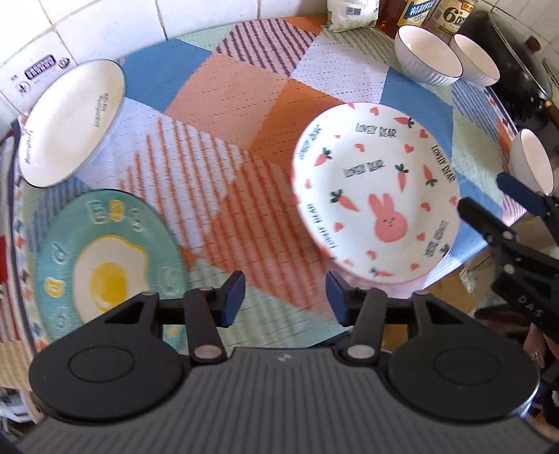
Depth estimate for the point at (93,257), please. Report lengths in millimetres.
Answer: 223 millimetres
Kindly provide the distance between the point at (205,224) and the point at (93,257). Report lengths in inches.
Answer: 5 inches
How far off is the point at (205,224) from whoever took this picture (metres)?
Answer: 0.25 metres
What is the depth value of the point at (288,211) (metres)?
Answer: 0.26 metres
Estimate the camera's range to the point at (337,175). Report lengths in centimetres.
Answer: 26 centimetres
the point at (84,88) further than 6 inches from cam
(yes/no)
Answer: Yes
